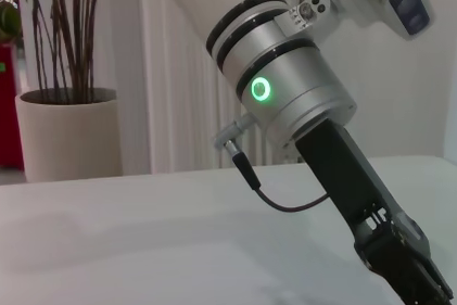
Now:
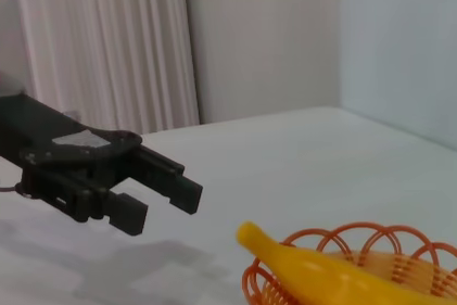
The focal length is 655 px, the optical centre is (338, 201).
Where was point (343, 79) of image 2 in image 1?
[449, 128]
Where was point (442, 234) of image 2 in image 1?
out of view
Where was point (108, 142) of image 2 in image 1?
moved
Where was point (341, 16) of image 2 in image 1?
[454, 64]
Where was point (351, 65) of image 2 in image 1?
out of view
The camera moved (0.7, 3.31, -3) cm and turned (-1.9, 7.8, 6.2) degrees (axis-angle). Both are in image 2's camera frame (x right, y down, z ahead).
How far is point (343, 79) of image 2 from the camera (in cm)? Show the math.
In image 1: (449, 128)
Lens distortion: small
Corrected for the turn = (449, 128) rotated by (1.9, -7.8, -6.2) degrees = (350, 100)
Parallax in y = 100 - 79 = 21 px
Pixels from centre = 100 - 201 = -101 px
Depth = (focal length · move down - pixels from centre · move ahead) / parallax = (655 · 3.31 - (-101) · (-3)) / 21 = (2168.05 - 303) / 21 = 1865.05 / 21 = 88.8 cm
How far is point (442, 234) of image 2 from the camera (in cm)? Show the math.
In image 1: out of view, so can't triangulate
Depth ≈ 50.9 cm
